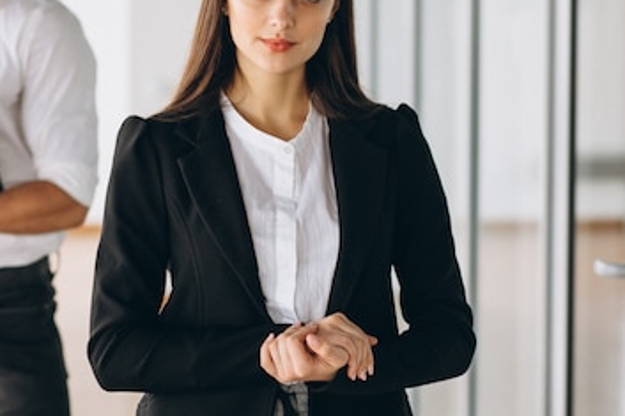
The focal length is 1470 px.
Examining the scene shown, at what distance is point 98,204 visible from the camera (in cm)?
1086

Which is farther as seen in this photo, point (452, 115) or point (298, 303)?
point (452, 115)

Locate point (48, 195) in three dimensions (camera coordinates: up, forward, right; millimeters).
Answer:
(23, 2739, -493)

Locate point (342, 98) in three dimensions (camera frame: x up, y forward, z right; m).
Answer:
(0.13, 1.80, 0.04)

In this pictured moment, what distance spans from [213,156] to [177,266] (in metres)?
0.14

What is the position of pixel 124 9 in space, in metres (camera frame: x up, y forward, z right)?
(1.46, 10.80, -1.38)

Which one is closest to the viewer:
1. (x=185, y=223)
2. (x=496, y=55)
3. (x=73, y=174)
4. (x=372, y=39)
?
(x=185, y=223)

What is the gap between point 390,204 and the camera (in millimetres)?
1737

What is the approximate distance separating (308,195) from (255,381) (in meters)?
0.23

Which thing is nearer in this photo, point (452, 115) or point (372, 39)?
point (452, 115)

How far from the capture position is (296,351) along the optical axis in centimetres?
157

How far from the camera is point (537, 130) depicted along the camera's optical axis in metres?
3.34

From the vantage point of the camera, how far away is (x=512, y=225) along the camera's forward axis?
3589mm

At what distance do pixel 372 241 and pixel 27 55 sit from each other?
1.31 m

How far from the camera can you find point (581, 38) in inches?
118

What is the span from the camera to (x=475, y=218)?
3.98 metres

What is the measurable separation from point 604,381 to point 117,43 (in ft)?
27.5

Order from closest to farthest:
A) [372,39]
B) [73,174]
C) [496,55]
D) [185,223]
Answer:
[185,223] → [73,174] → [496,55] → [372,39]

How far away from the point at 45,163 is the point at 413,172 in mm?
1198

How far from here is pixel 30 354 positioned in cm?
281

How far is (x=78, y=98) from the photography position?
2800mm

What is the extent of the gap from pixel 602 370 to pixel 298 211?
4.35 ft

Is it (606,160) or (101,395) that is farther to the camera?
(101,395)
